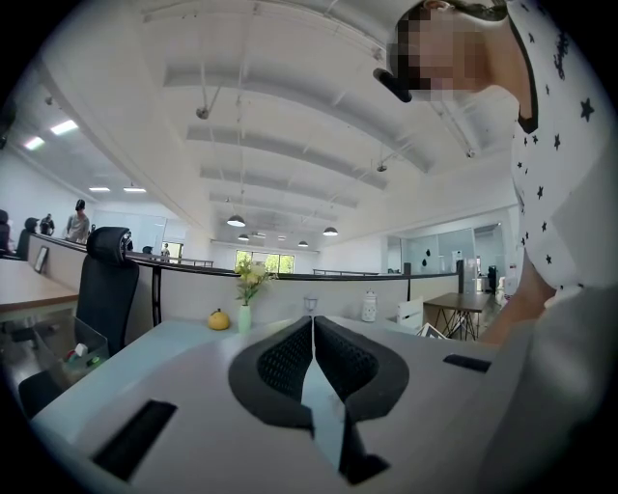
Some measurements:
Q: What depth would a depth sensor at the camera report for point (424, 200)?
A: 3.14 metres
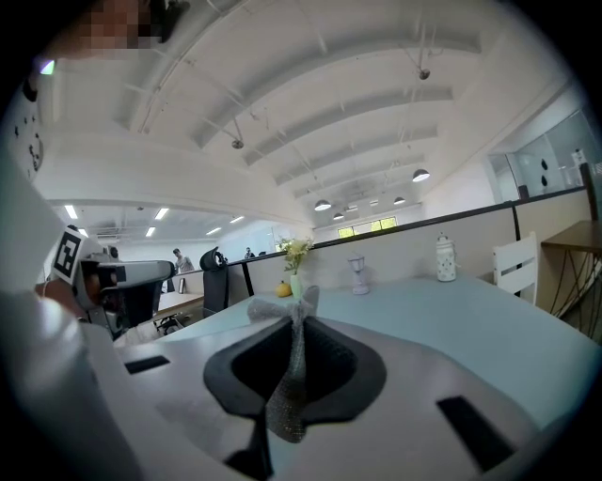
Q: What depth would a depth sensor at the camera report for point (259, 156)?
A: 3.31 metres
